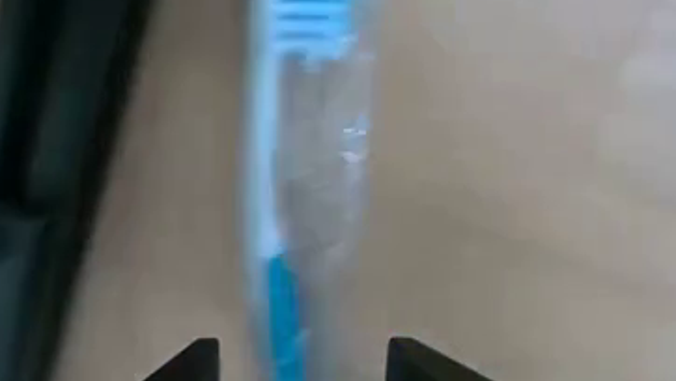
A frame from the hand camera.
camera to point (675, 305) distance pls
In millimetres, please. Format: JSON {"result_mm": 116}
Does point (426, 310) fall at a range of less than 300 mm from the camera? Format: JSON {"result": true}
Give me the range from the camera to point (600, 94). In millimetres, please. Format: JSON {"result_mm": 113}
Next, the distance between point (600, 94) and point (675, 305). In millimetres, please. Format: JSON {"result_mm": 40}
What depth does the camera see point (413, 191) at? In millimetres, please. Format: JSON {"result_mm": 117}
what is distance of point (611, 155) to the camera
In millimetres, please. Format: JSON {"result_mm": 114}
